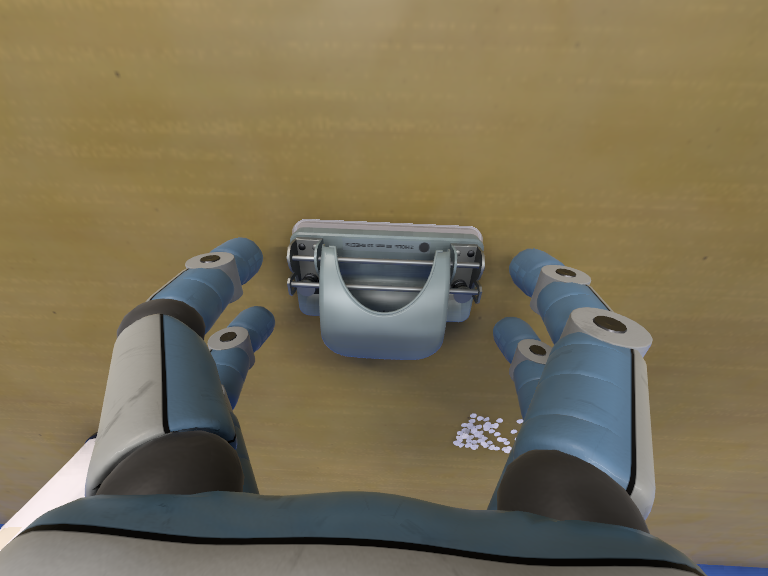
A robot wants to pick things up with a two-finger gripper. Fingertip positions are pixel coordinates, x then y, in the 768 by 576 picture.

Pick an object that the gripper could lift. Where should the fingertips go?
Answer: [[449, 323], [462, 225]]

